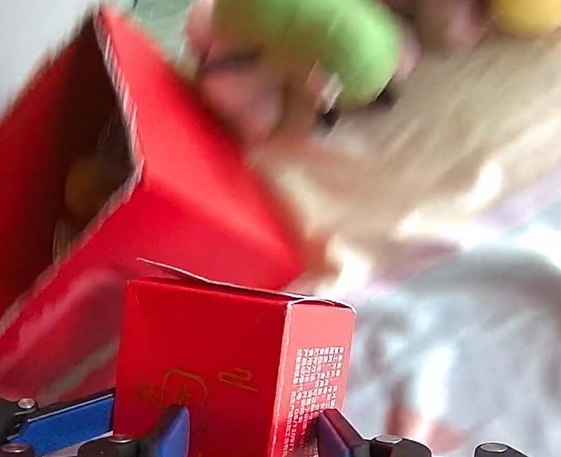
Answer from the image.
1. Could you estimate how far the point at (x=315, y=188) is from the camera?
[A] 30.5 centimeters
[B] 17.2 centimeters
[A] 30.5 centimeters
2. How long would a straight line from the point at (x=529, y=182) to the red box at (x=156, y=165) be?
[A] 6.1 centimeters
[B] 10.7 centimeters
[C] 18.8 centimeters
[C] 18.8 centimeters
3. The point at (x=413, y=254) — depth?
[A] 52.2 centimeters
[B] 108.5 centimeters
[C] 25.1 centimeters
[C] 25.1 centimeters
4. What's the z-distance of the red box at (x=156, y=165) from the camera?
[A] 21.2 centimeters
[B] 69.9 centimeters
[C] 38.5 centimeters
[A] 21.2 centimeters
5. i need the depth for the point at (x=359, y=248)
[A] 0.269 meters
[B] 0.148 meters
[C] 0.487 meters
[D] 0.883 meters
[A] 0.269 meters
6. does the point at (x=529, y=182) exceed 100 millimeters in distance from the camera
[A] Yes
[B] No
[A] Yes
